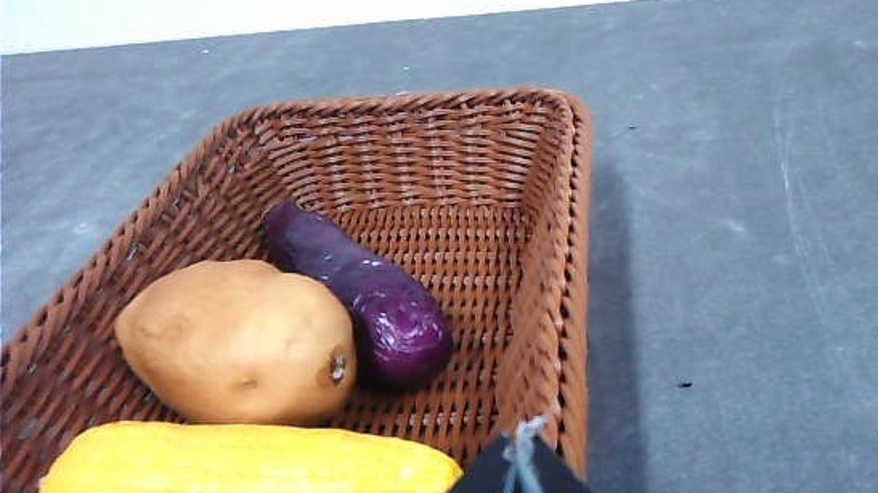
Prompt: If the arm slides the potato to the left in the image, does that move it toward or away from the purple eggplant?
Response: away from

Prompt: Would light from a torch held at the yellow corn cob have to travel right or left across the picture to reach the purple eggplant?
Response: right

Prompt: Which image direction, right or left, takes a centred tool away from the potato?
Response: right

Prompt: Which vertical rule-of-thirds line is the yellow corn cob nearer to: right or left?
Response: left

